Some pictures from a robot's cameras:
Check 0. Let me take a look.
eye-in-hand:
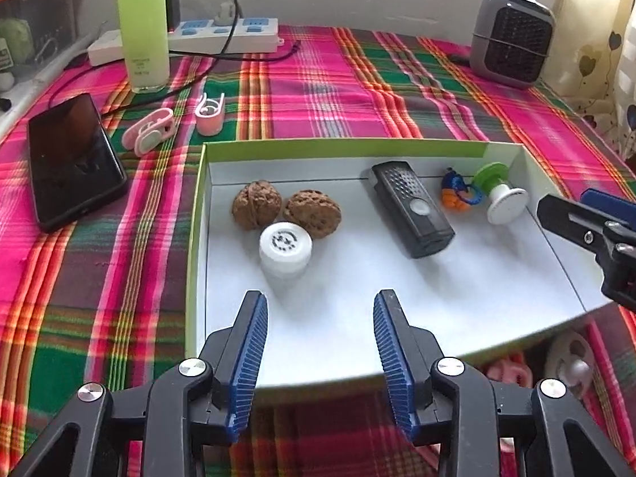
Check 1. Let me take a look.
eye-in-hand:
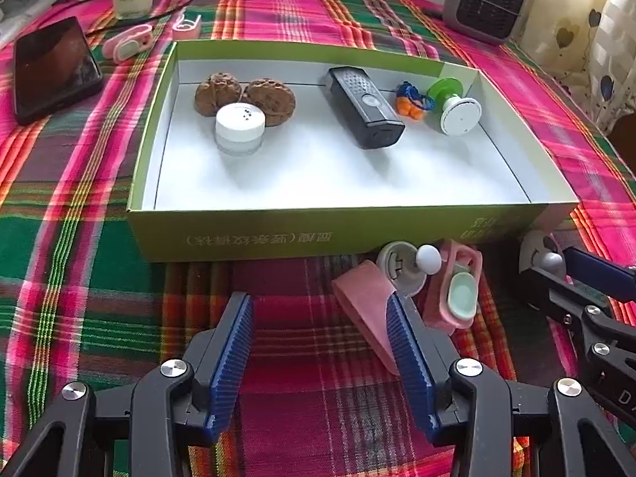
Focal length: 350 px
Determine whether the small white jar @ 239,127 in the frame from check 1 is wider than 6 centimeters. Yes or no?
no
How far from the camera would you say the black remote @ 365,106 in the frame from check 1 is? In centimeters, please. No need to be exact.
~20 centimeters
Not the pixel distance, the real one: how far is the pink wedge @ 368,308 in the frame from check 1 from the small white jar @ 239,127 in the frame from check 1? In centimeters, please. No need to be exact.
~11 centimeters
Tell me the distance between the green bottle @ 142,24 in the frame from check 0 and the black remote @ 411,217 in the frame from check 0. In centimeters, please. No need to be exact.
~29 centimeters
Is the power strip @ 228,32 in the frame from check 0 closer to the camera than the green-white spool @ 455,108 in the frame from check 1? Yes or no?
no
